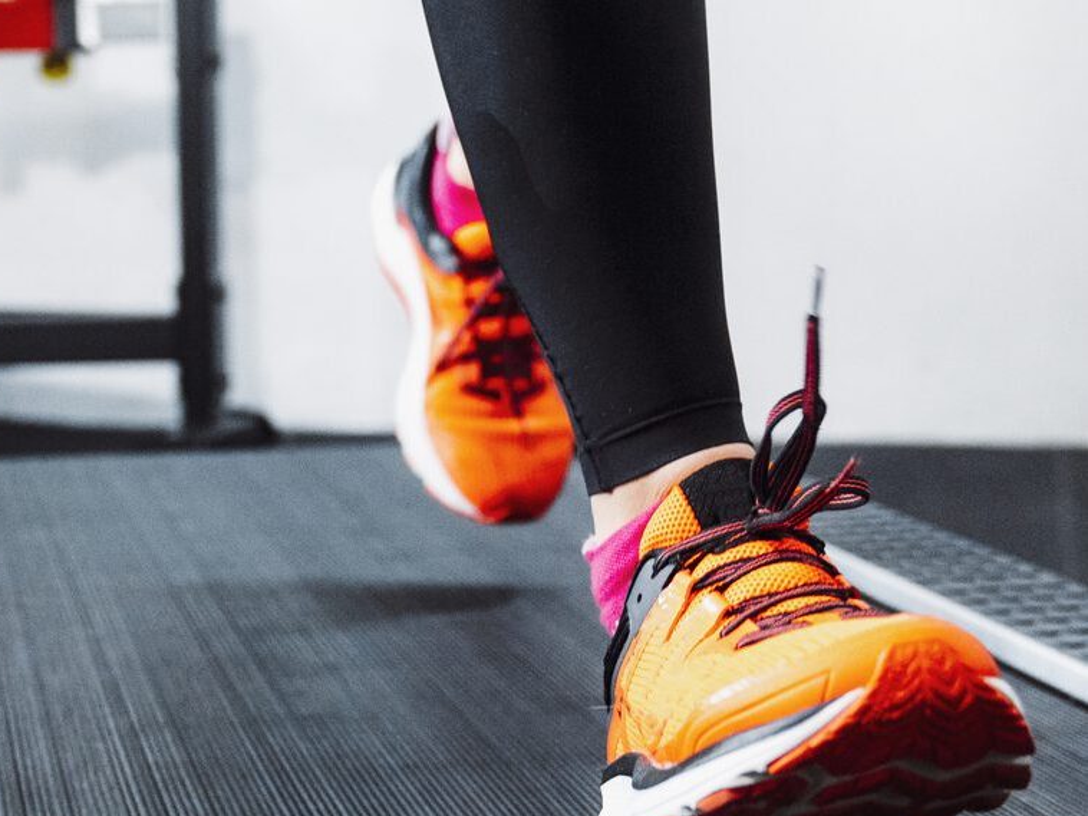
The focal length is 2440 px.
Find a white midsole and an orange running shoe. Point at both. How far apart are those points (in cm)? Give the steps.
White midsole: at (418, 346), depth ≈ 153.4 cm
Orange running shoe: at (785, 678), depth ≈ 92.3 cm
Offset in the image plane ≈ 24.6 cm
Depth offset = 153.4 − 92.3 = 61.1 cm
Straight-line distance = √(offset in the image plane² + depth offset²) = √(24.6² + 61.1²) = 65.9 cm
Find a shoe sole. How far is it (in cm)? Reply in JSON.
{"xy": [833, 767], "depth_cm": 91.5}
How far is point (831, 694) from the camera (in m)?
0.909
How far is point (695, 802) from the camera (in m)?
0.943
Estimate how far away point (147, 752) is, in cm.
125.1
